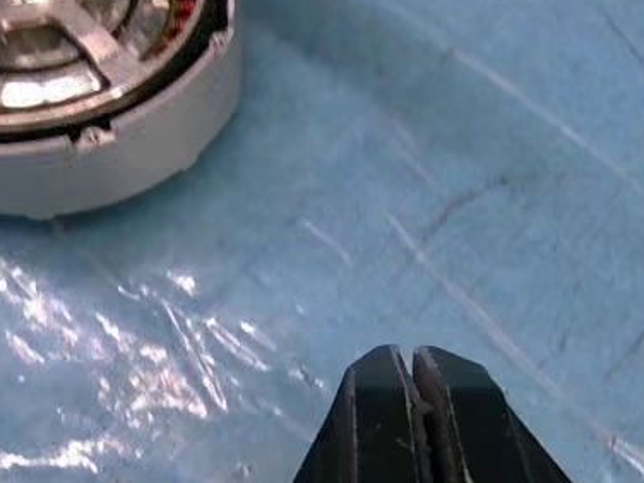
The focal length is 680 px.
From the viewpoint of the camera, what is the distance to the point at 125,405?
0.457 feet

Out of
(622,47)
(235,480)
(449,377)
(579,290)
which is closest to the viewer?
(449,377)

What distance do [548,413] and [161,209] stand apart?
9.9 cm

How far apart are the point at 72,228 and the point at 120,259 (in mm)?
14

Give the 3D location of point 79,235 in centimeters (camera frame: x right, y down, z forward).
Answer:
(-5.6, -0.1, 15.7)

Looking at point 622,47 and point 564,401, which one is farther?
point 622,47

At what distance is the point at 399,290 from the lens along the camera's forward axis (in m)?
0.15

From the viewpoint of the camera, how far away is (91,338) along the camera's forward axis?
146 millimetres

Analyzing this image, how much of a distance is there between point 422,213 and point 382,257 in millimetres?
16

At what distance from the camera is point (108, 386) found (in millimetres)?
141

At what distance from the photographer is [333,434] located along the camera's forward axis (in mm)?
73

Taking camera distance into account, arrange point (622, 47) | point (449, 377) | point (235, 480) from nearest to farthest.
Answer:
point (449, 377), point (235, 480), point (622, 47)

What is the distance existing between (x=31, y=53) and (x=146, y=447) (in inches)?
3.40

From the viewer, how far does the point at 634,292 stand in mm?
159

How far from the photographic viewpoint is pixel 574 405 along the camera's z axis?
0.14 meters

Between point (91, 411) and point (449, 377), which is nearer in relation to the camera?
point (449, 377)

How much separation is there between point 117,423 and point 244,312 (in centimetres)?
3.5

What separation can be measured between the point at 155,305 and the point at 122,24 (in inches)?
2.42

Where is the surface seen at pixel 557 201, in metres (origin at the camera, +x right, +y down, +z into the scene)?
(0.059, -0.010, 0.170)

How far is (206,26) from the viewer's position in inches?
5.84

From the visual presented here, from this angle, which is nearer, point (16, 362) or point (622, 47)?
point (16, 362)

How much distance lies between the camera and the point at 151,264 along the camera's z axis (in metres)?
0.15

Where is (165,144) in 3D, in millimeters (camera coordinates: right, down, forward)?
(-33, -20, 145)
